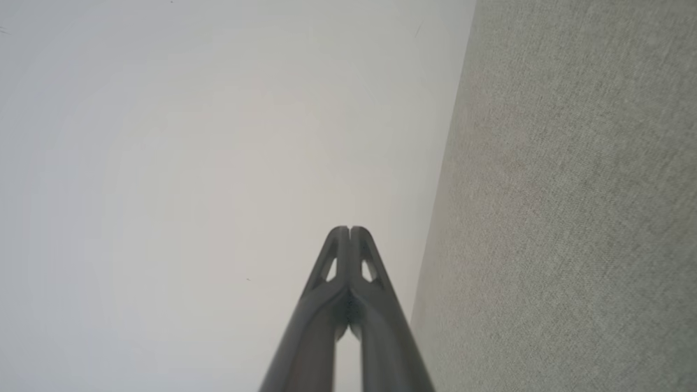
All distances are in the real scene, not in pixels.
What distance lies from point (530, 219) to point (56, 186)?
26.65 inches

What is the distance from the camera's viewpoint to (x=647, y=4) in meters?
0.130

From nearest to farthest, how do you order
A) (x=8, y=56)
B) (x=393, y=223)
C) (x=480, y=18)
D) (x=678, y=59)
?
1. (x=678, y=59)
2. (x=480, y=18)
3. (x=8, y=56)
4. (x=393, y=223)

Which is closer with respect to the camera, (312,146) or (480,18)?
(480,18)

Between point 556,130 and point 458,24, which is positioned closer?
point 556,130

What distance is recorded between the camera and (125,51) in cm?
46.0

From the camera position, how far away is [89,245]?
0.604 meters

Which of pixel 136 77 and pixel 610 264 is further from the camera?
pixel 136 77

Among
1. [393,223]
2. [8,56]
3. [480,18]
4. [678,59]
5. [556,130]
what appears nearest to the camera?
[678,59]

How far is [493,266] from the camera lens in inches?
10.33

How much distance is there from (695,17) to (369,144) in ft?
1.589

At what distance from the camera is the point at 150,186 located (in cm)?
56.9

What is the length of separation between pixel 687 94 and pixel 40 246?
0.825 metres

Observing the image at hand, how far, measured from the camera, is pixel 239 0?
0.460m

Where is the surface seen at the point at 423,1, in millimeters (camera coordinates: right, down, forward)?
(106, -276, 475)

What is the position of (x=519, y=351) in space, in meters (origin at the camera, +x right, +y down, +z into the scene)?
(0.111, 0.101, 0.230)

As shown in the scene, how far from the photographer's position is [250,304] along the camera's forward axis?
0.715m

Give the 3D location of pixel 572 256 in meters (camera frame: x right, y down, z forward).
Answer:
(0.114, 0.031, 0.178)

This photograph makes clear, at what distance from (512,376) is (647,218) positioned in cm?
15.4

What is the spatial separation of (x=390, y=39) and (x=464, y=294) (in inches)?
14.67

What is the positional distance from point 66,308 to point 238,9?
653 millimetres

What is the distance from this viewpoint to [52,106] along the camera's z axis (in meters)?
0.486

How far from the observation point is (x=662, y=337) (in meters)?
0.131
